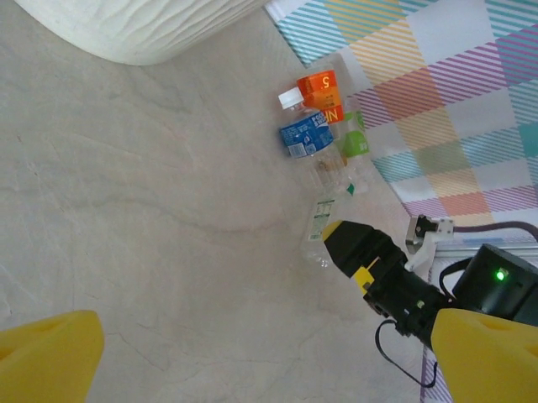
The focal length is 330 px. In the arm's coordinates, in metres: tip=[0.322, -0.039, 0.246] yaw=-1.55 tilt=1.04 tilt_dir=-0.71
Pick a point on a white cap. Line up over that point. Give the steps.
White cap: pixel (292, 96)
Spot straight below the gripper: (30, 301)
Error right in the picture ≈ 0.248 m
Error up in the picture ≈ 0.256 m
Picture right, in the arm's axes = (cos(yaw), sin(yaw)) = (cos(-1.55), sin(-1.55)) = (0.021, -1.000)
Picture up, in the arm's axes = (-sin(yaw), cos(yaw)) = (1.000, 0.021)
Move = error right × picture right + error up × picture up = 0.248 × (0.021, -1.000) + 0.256 × (1.000, 0.021) = (0.261, -0.243) m
New position = tip + move = (0.322, -0.039) + (0.261, -0.243) = (0.583, -0.282) m
Distance to move = √(0.261² + (-0.243)²) = 0.357 m
Lined up already (within 0.02 m)? 0.357 ≥ 0.02, so no
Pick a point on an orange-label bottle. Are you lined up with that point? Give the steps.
Orange-label bottle: pixel (318, 87)
Spot straight below the gripper: (30, 301)
Error right in the picture ≈ 0.299 m
Error up in the picture ≈ 0.291 m
Picture right, in the arm's axes = (cos(yaw), sin(yaw)) = (cos(-1.55), sin(-1.55)) = (0.021, -1.000)
Picture up, in the arm's axes = (-sin(yaw), cos(yaw)) = (1.000, 0.021)
Move = error right × picture right + error up × picture up = 0.299 × (0.021, -1.000) + 0.291 × (1.000, 0.021) = (0.297, -0.293) m
New position = tip + move = (0.322, -0.039) + (0.297, -0.293) = (0.619, -0.332) m
Distance to move = √(0.297² + (-0.293)²) = 0.417 m
Lined up (within 0.02 m)? 0.417 ≥ 0.02, so no
